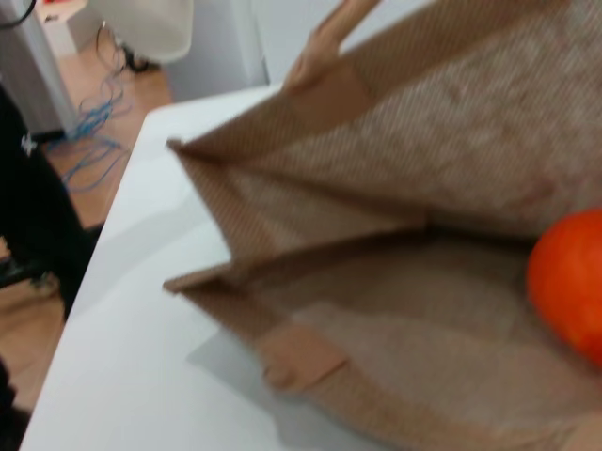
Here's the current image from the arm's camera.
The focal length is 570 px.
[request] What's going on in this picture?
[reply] An open brown woven bag lies on a white table with a shiny orange-red object inside, and blue cables are on the floor behind.
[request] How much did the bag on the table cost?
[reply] The photo can't tell me that.
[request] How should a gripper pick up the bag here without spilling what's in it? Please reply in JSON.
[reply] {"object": "brown woven bag", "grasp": "pinch the rim or hold the handles", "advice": "turn the opening upward before lifting, and move slowly so nothing rolls out"}
[request] Is point (549, 73) at a shallower depth than the brown handbag at pixel (451, 178)? Reply YES or NO.
[reply] YES.
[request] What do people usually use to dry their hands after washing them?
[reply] A towel
[request] Of the two, point (243, 21) and point (113, 325), which one is farther back?
[reply] Point (243, 21).
[request] What distance separates point (450, 347) from the camera? A rough figure will do.
[reply] 11 in.
